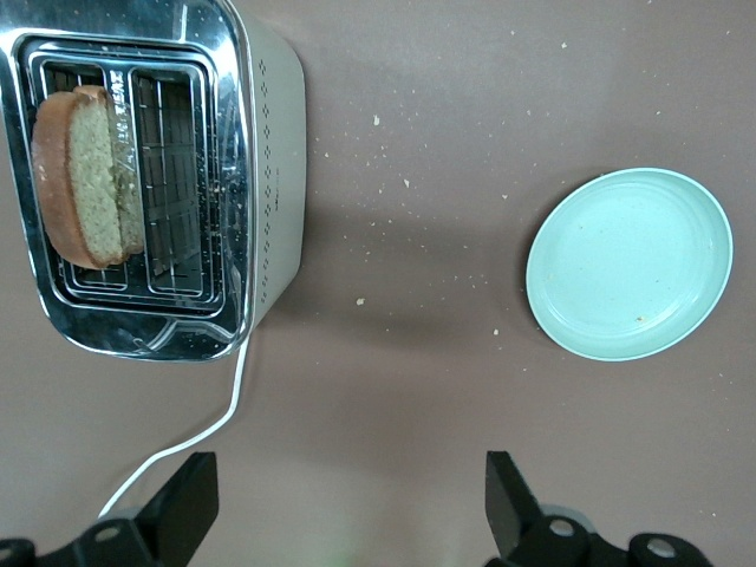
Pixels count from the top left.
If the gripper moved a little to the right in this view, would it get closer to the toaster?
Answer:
no
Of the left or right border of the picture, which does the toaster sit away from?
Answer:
right
